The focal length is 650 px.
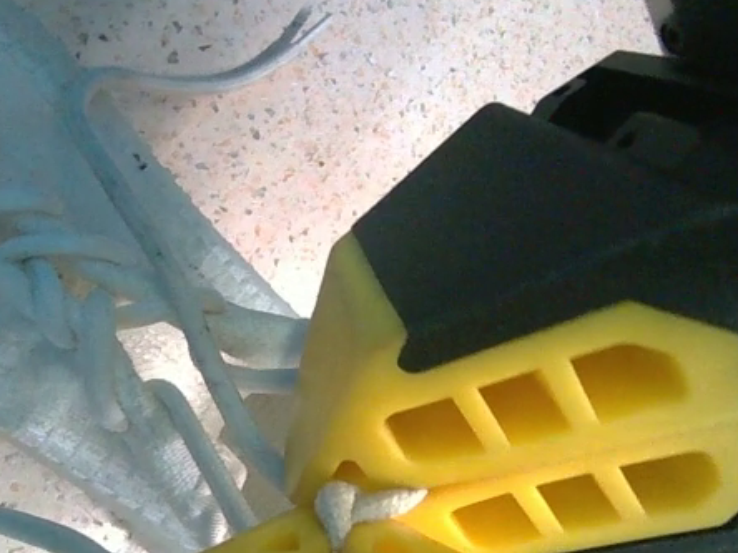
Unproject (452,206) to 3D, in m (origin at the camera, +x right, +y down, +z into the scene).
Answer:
(0.011, -0.009, 0.087)

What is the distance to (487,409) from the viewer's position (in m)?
0.077

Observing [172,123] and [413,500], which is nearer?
[413,500]

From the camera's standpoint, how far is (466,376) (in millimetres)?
73

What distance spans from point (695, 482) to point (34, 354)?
0.113 m

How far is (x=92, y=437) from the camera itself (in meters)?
0.129

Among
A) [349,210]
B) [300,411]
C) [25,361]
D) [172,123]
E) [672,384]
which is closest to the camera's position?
[672,384]

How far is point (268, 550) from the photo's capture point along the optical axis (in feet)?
0.249

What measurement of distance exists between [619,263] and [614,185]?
0.011m

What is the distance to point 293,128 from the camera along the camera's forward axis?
22.3 centimetres

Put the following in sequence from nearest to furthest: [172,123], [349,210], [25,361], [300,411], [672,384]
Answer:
[672,384] → [300,411] → [25,361] → [172,123] → [349,210]

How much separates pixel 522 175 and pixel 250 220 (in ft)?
0.458

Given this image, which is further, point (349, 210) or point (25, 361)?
point (349, 210)

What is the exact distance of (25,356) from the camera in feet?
0.392

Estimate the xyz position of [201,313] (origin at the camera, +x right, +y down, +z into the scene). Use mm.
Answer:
(-34, 8, 130)

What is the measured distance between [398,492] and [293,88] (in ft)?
0.552

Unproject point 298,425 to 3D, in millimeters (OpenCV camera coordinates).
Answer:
(-11, 23, 97)

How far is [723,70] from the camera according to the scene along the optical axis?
0.086 metres

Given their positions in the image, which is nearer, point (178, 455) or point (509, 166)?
point (509, 166)

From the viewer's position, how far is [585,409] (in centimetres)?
7.5

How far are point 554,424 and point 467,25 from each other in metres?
0.244

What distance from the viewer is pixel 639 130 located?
0.288 feet

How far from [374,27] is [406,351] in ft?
0.670
